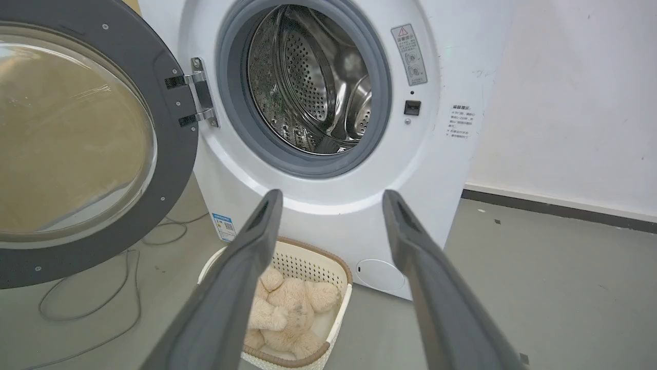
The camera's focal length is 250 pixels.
depth of the spot at pixel (555, 186) ... 81.4 centimetres
depth reading for the spot at pixel (64, 52) ... 31.1 centimetres
the spot at pixel (76, 310) distance from lens ... 62.7 centimetres
